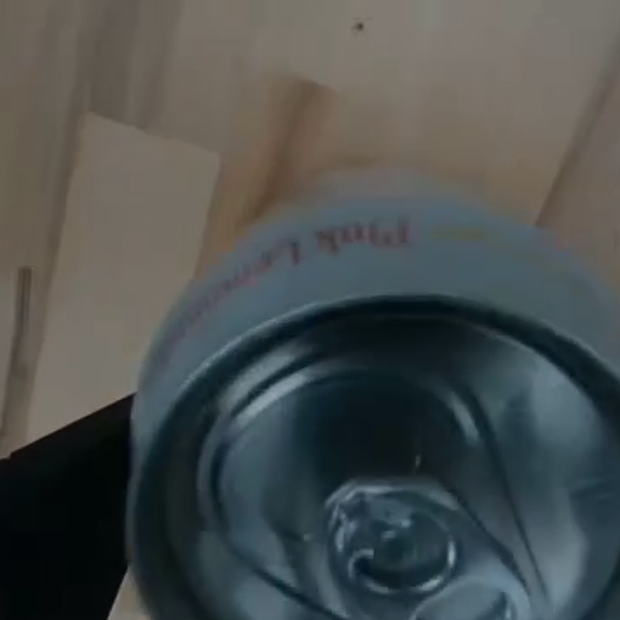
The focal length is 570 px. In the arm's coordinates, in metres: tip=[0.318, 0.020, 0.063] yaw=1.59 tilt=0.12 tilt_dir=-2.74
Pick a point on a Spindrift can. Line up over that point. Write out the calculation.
Spindrift can: at (406, 474)
Where the gripper would land: (373, 418)
Error right in the image ≈ 0.001 m
Error up in the image ≈ 0.013 m (measured parallel to the ground, though from here the point appears below the landing spot)
Image right, in the arm's axes = (cos(yaw), sin(yaw)) = (cos(1.59), sin(1.59)) = (-0.019, 1.000)
Image up, in the arm's axes = (-sin(yaw), cos(yaw)) = (-1.000, -0.019)
Move = error right × image right + error up × image up = 0.001 × (-0.019, 1.000) + 0.013 × (-1.000, -0.019) = (-0.013, 0.001) m
Target = tip + move = (0.318, 0.020) + (-0.013, 0.001) = (0.305, 0.021) m
Distance to move = √((-0.013)² + 0.001²) = 0.013 m
Lined up before the move (within 0.02 m)? 0.013 < 0.02, so yes
